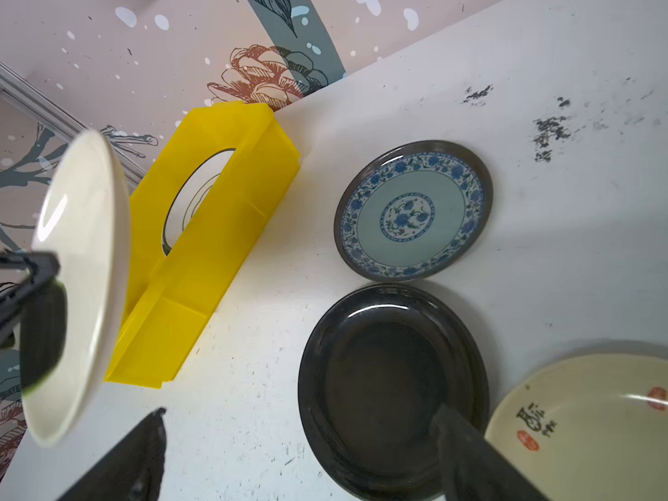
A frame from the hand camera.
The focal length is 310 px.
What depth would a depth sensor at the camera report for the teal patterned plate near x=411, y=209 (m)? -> About 0.322 m.
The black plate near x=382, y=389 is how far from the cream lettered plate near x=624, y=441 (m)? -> About 0.139 m.
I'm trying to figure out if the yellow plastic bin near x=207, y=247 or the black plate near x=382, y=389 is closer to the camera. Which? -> The black plate.
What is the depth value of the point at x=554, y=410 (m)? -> About 0.206 m.
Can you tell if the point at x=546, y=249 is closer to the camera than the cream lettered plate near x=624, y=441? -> No.
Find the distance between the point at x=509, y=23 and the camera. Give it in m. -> About 0.377 m.
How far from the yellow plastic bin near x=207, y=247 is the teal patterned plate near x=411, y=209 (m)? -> About 0.238 m.
